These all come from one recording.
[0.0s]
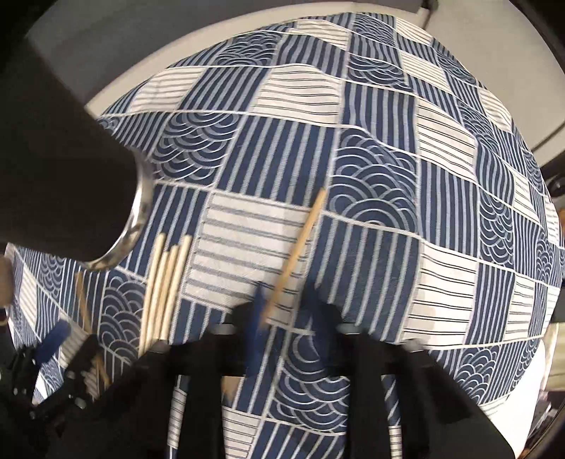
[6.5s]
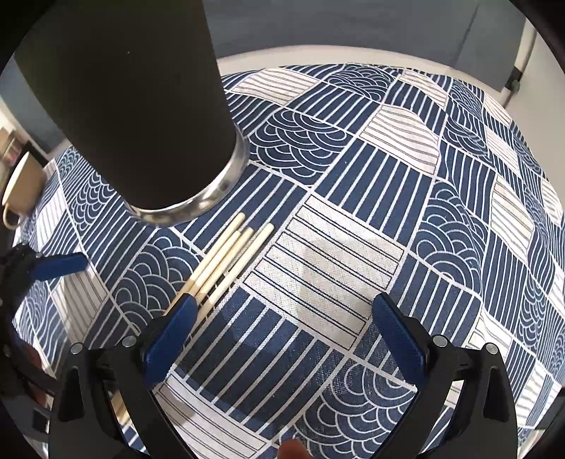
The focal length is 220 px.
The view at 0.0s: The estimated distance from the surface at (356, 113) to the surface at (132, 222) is 19.8 centimetres.
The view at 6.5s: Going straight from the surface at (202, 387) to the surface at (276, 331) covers 5.8 centimetres.
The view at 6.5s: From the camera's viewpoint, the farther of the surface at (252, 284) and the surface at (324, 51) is the surface at (324, 51).
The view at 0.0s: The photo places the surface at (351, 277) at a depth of 12.9 centimetres.
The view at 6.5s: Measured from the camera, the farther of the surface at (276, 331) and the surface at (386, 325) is the surface at (276, 331).
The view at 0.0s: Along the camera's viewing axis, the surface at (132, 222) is 13.2 centimetres out.
